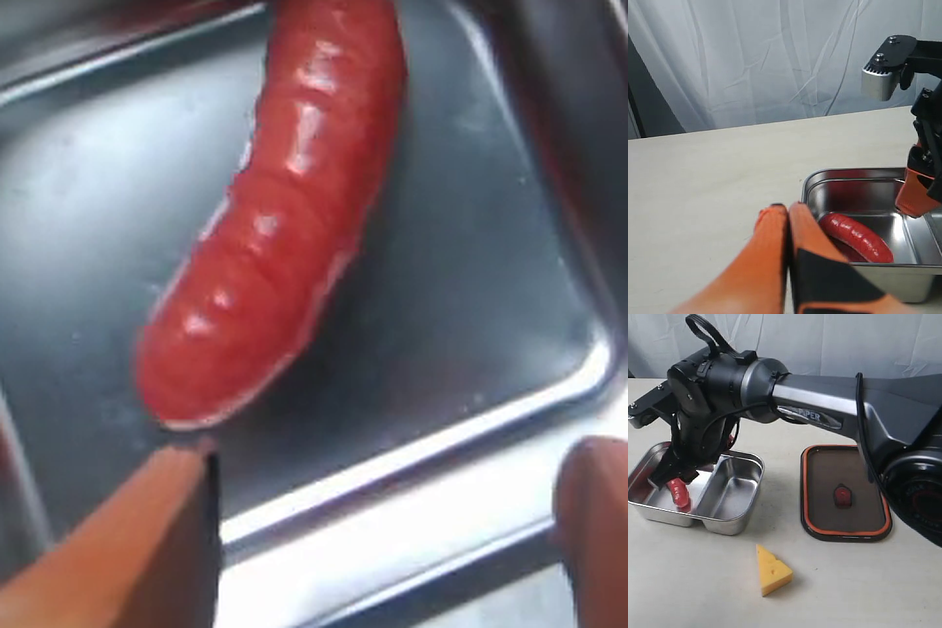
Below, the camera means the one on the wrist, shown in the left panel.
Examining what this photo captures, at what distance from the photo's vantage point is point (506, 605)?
0.640ft

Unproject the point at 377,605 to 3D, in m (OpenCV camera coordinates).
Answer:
(0.013, 0.057, 0.194)

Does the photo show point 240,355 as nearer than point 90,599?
No

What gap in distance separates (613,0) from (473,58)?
0.148ft

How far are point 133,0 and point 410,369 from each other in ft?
0.30

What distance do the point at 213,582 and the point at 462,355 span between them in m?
0.09

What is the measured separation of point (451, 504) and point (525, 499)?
1.5 cm

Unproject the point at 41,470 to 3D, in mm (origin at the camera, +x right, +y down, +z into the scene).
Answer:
(-52, 30, 196)

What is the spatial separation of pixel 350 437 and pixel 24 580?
0.11m

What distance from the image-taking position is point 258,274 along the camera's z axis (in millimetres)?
166

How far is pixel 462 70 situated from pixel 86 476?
0.361 feet

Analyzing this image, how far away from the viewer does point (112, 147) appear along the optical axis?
0.19 metres

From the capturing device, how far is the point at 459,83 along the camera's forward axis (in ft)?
0.63

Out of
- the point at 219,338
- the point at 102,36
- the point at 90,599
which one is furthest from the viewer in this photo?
the point at 102,36

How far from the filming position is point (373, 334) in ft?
0.64

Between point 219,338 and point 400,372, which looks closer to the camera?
point 219,338

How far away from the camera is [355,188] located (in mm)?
174

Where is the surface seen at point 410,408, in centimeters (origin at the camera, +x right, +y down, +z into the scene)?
(1.9, 1.9, 19.4)

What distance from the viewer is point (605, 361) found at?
19.2cm

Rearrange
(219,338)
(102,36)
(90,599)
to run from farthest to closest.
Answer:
1. (102,36)
2. (219,338)
3. (90,599)

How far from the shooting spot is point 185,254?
19.2 cm

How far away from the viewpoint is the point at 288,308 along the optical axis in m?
0.17
